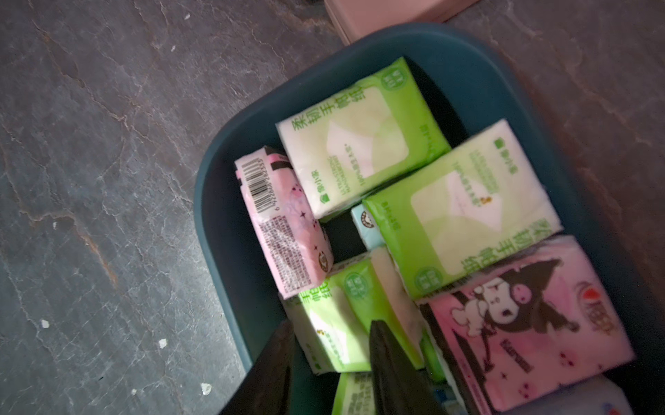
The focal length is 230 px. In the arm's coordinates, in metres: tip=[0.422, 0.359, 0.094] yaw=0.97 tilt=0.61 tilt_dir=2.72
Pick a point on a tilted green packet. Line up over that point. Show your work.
Tilted green packet: pixel (330, 323)
Spot straight below the gripper: (335, 315)
Error right in the image: about -0.003 m
Error up in the image: about -0.006 m
Image right, in the arm's axes = (cos(yaw), sin(yaw)) = (cos(0.97), sin(0.97)) = (0.565, 0.825)
Image up, in the arm's axes = (-sin(yaw), cos(yaw)) = (-0.825, 0.565)
Move = error right * image right + error up * image up = -0.003 * (0.565, 0.825) + (-0.006) * (-0.825, 0.565) = (0.003, -0.006) m
Target = tip + move = (0.422, 0.359) + (0.003, -0.006) = (0.425, 0.353) m
Length of the move = sqrt(0.003^2 + (-0.006)^2) = 0.007 m
Lined up before the move (within 0.02 m)? 0.007 < 0.02, so yes
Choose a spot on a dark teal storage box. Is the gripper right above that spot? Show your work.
Dark teal storage box: pixel (216, 162)
Spot straight below the gripper: (335, 315)
Error right in the image: about -0.061 m
Error up in the image: about 0.073 m
Image right, in the arm's axes = (cos(yaw), sin(yaw)) = (cos(0.97), sin(0.97)) = (0.565, 0.825)
Image up, in the arm's axes = (-sin(yaw), cos(yaw)) = (-0.825, 0.565)
Move = error right * image right + error up * image up = -0.061 * (0.565, 0.825) + 0.073 * (-0.825, 0.565) = (-0.095, -0.009) m
Target = tip + move = (0.422, 0.359) + (-0.095, -0.009) = (0.327, 0.350) m
Length of the move = sqrt((-0.095)^2 + (-0.009)^2) = 0.095 m
Lined up (within 0.02 m)? 0.095 >= 0.02, so no
